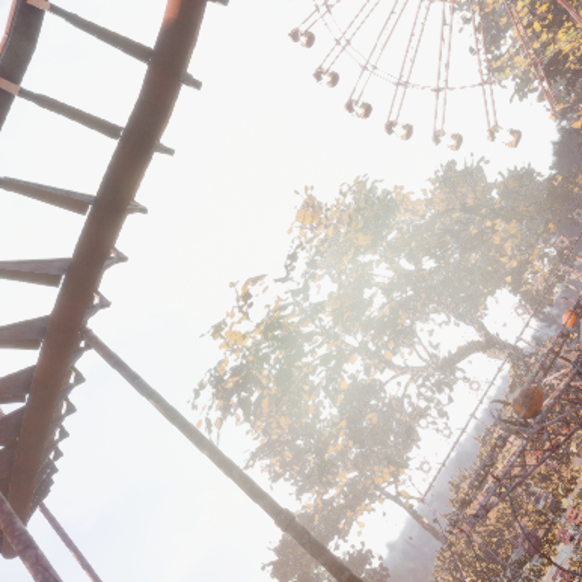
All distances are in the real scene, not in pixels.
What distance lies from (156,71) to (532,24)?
2270 inches

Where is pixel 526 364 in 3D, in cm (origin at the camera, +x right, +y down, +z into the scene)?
(2151, 646, 4466)

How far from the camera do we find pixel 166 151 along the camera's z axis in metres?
6.29

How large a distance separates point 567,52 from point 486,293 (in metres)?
31.2

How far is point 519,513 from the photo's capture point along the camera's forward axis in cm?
3628

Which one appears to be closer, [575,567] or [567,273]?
[575,567]

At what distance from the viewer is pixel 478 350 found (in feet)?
152

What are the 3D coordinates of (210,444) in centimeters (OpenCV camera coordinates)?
(-98, 183, 603)

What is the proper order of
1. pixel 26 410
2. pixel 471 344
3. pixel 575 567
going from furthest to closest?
pixel 471 344 → pixel 575 567 → pixel 26 410

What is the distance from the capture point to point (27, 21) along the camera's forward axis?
4466 millimetres

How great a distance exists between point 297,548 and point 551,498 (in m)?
39.9

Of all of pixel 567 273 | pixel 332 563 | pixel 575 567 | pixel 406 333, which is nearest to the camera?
pixel 332 563

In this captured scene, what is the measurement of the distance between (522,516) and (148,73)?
40.3 meters

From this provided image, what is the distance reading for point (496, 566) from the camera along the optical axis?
3334 cm

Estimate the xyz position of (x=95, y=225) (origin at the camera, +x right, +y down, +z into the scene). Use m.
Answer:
(-2.14, -0.74, 5.25)

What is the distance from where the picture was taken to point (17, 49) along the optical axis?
14.8 ft

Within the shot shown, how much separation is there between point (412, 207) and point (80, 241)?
75.3 meters

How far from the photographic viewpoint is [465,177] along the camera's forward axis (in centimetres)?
7188

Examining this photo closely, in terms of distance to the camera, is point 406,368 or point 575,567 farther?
point 406,368

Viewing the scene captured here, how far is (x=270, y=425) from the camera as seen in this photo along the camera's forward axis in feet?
217

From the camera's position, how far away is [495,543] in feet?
127

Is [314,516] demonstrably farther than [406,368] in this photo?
Yes

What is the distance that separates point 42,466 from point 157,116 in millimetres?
7177
